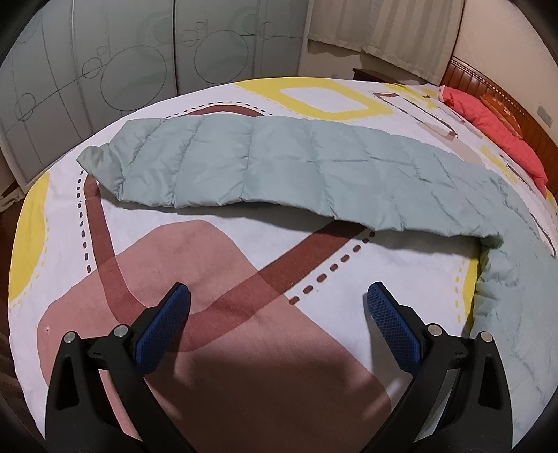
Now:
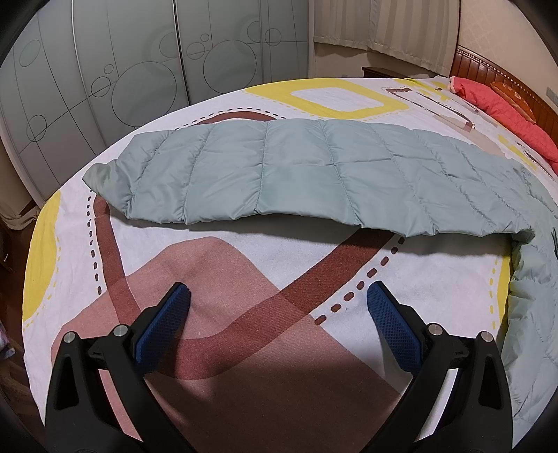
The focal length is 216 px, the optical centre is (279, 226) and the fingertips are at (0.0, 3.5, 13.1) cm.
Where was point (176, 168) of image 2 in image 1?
[168, 155]
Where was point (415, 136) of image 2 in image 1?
[394, 141]
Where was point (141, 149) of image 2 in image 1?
[133, 135]
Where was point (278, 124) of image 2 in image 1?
[265, 121]
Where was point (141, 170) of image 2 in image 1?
[133, 155]
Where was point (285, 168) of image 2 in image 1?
[269, 161]
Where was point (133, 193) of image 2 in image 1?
[124, 177]
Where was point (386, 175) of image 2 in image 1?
[362, 174]
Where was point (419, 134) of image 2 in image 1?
[399, 140]
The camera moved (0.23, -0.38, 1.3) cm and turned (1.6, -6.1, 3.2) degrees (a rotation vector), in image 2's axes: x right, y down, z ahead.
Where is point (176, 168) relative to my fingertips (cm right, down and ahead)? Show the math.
In image 1: (168, 155)
Lens distortion: too large to triangulate
Estimated depth ≈ 14.8 cm
Right of the camera ≈ -7.9 cm
Down from the camera ≈ -4.4 cm
From the fingertips = (right, down, depth) − fingertips = (-7.9, -4.4, 14.8) − (0.0, 3.5, 13.1) = (-7.9, -7.9, 1.7) cm
Would closing now pinch that exact spot? no
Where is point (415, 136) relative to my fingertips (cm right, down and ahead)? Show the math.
In image 1: (394, 141)
Lens distortion: too large to triangulate
Estimated depth ≈ 18.1 cm
Right of the camera ≈ 14.3 cm
Down from the camera ≈ -9.5 cm
From the fingertips = (right, down, depth) − fingertips = (14.3, -9.5, 18.1) − (0.0, 3.5, 13.1) = (14.3, -13.0, 5.0) cm
Would closing now pinch that exact spot? no
